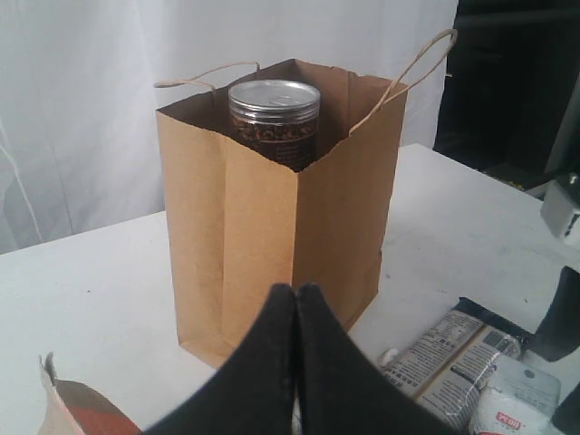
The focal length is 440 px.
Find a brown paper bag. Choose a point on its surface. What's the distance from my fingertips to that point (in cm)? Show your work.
Where the fingertips would meet: at (295, 316), depth ≈ 12.0 cm
Brown paper bag: at (272, 217), depth ≈ 31.3 cm
Forward = object depth - fingertip depth = 31.3 - 12.0 = 19.3 cm
Right of the fingertips ≈ -1.4 cm
Down from the fingertips ≈ -1.7 cm
Straight-line distance = √(forward² + right² + down²) = √(19.3² + (-1.4)² + (-1.7)²) = 19.4 cm
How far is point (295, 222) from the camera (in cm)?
30.2
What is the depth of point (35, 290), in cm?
56.2
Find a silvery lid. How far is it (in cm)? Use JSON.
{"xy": [274, 119], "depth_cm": 33.5}
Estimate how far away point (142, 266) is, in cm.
60.7
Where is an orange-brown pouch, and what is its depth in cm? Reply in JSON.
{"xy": [78, 411], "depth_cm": 23.5}
